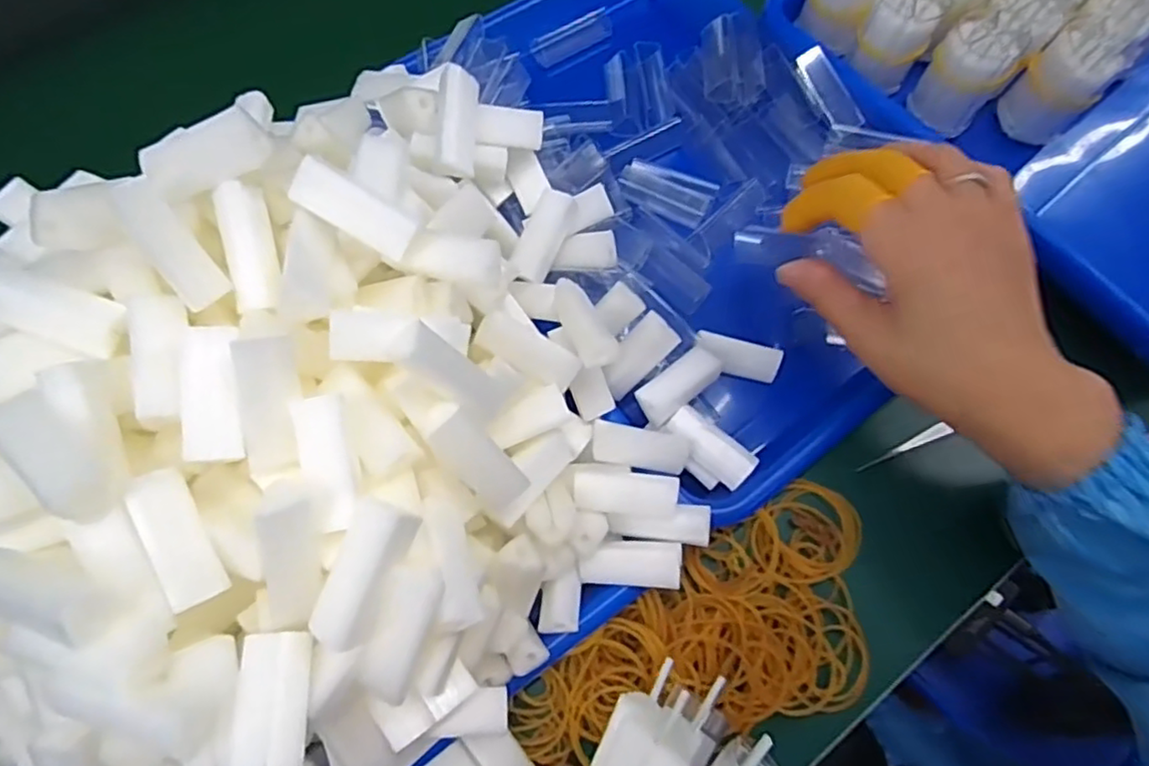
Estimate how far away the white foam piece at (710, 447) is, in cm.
32.1
